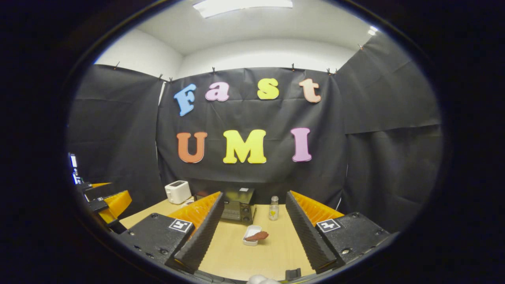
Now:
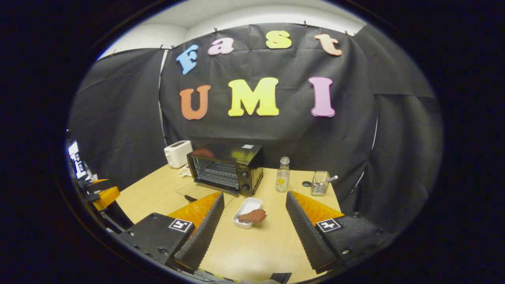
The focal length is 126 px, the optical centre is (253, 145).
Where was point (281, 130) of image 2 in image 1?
[268, 174]
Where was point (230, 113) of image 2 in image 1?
[225, 160]
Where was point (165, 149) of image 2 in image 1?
[166, 187]
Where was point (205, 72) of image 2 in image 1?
[202, 118]
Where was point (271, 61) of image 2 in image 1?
[260, 112]
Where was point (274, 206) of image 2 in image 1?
[270, 233]
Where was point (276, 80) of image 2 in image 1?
[264, 132]
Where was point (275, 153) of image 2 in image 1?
[264, 192]
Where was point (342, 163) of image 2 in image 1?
[321, 194]
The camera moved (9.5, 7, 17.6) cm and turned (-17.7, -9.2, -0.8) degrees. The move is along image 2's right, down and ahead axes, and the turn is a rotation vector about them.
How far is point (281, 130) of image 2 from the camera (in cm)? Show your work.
Match in image 1: (268, 174)
Lens distortion: small
Corrected for the turn = (268, 174) rotated by (17.7, 9.2, 0.8) degrees = (289, 135)
Shift in x = 289 - 281 = 8 px, too small to triangulate
Depth ≈ 79.8 cm
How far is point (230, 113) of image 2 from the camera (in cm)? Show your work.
Match in image 1: (225, 160)
Lens distortion: too large to triangulate
Depth ≈ 85.6 cm
